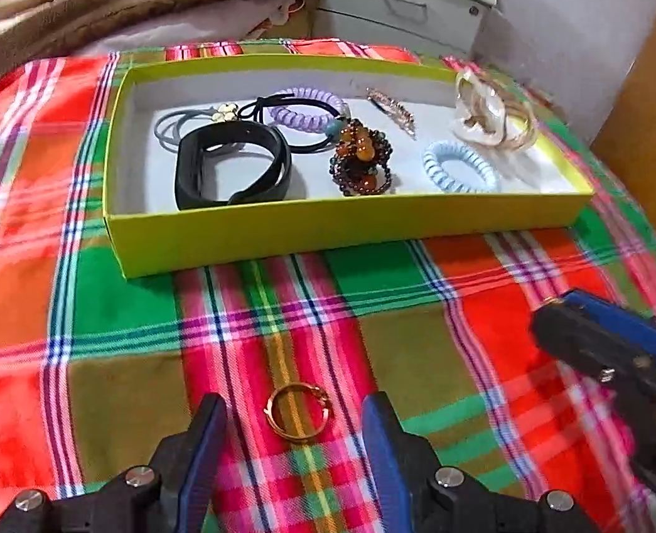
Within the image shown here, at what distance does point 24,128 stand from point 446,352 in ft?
0.919

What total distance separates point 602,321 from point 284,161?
15.5 cm

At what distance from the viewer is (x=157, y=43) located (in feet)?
1.384

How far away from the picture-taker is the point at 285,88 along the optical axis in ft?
0.815

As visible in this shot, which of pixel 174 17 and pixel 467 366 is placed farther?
pixel 174 17

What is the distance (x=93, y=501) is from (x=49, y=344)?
0.081 m

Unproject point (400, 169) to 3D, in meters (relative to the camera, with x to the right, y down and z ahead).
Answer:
(0.043, -0.057, 0.219)

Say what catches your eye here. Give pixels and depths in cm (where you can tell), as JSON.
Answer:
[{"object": "purple coil tie", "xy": [304, 111]}, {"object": "plaid cloth", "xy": [4, 361], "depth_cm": 10.4}, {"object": "black band", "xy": [230, 170]}, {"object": "gold-and-cream clip", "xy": [490, 118], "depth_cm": 23.4}, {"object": "gold ring", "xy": [299, 410]}, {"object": "light blue coil tie", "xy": [460, 166]}]

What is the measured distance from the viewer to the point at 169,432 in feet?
0.356

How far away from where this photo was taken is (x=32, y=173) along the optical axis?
168mm

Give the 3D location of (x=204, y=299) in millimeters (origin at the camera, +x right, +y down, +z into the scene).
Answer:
(-47, 12, 143)

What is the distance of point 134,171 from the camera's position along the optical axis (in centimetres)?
17.5

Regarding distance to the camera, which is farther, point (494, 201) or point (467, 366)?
point (494, 201)

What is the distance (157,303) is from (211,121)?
0.132 metres

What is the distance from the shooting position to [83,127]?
200 mm

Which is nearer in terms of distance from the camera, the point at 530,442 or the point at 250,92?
the point at 530,442

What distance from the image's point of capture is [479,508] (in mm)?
64

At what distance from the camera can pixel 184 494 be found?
0.221ft
